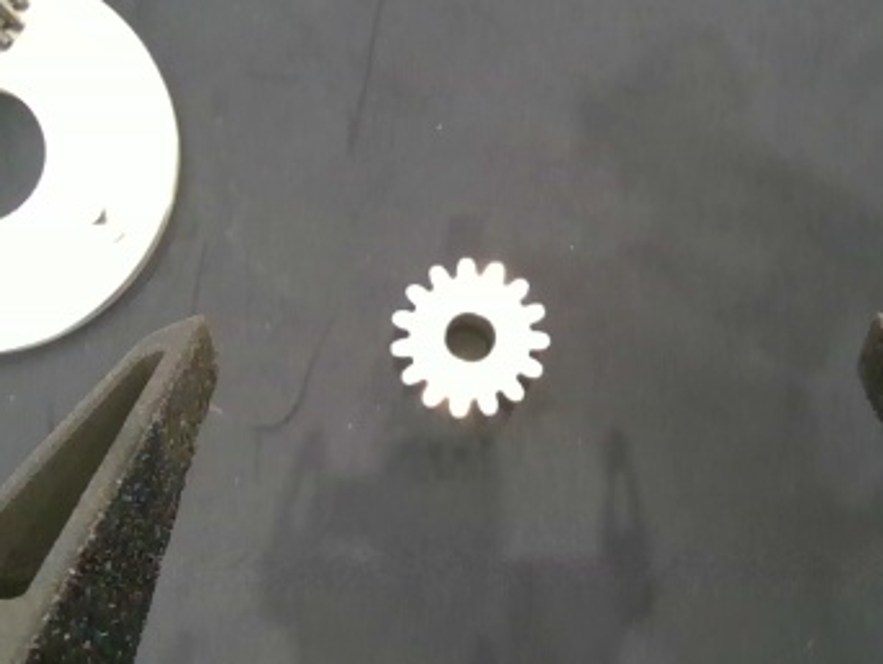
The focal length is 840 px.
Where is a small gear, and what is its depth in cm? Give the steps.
Pixel: (476, 306)
Endpoints: (398, 338), (548, 338)
Size in the image = 548 - 398 = 150 px
Real size: about 4.7 cm
Distance from the camera = focal length * real size / size in the image = 840 * 4.7 / 150 = 26.3 cm
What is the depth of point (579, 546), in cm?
28.9
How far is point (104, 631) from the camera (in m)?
0.09
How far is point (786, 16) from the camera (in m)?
0.31
